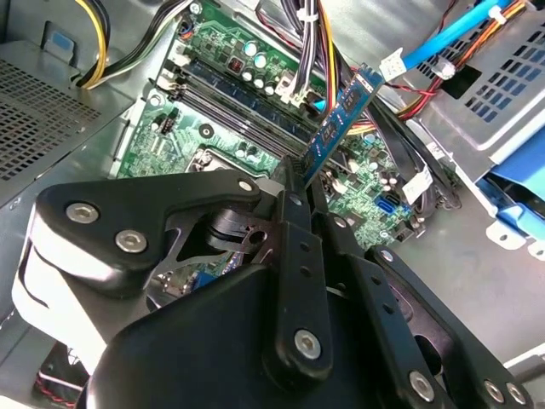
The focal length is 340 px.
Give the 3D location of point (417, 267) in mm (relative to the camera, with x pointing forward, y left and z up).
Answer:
(275, -120, -54)

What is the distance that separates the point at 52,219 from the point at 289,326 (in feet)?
0.175

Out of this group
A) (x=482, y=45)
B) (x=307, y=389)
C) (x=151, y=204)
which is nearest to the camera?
(x=307, y=389)

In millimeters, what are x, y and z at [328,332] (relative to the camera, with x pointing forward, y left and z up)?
(71, -12, -28)

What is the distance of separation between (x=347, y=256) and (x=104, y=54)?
197 mm

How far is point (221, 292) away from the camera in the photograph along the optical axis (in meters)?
0.077

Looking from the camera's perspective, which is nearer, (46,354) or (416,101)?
(416,101)

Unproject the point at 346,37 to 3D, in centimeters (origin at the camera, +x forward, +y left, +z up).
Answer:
(23.7, -5.3, 11.6)

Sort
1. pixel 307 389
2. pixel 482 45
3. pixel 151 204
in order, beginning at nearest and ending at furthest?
pixel 307 389, pixel 151 204, pixel 482 45

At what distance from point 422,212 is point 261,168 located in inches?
5.00

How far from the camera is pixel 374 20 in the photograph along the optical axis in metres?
0.230

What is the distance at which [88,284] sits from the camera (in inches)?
2.78

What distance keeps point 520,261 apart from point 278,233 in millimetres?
183

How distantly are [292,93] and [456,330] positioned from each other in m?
0.166

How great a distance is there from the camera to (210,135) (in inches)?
10.47

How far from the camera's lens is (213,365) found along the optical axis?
0.200 ft

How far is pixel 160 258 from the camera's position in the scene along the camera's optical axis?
7.5 centimetres

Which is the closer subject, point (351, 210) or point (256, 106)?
point (256, 106)

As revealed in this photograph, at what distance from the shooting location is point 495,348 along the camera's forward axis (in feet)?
0.574

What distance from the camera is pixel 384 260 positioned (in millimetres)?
119

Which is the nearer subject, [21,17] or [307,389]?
[307,389]

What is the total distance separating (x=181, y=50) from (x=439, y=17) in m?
0.177

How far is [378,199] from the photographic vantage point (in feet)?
0.932
